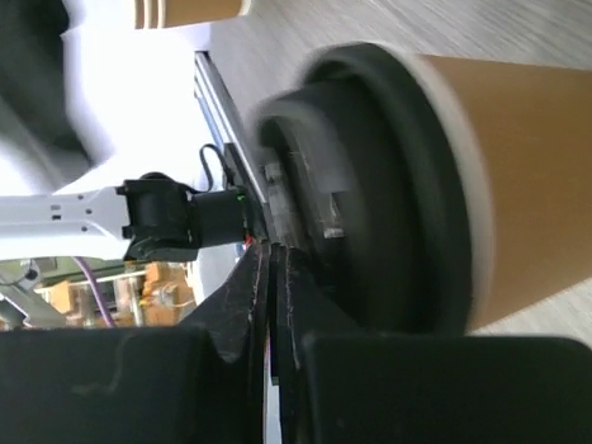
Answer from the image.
farthest of the spot at pixel (x=289, y=141) and the spot at pixel (x=492, y=249): spot at pixel (x=289, y=141)
distance from camera to the round black plastic lid @ (x=386, y=183) (centimeters): 10.5
3D dist the spot at pixel (x=472, y=81) to the round black plastic lid @ (x=386, y=183) (centimeters): 3.6
distance the spot at pixel (x=298, y=300) to the spot at pixel (x=554, y=89) (centimeters): 8.7
nearer item, the spot at pixel (x=298, y=300) vs the spot at pixel (x=554, y=89): spot at pixel (x=298, y=300)
the spot at pixel (x=401, y=313) depth (from camera) (centimeters): 10.8
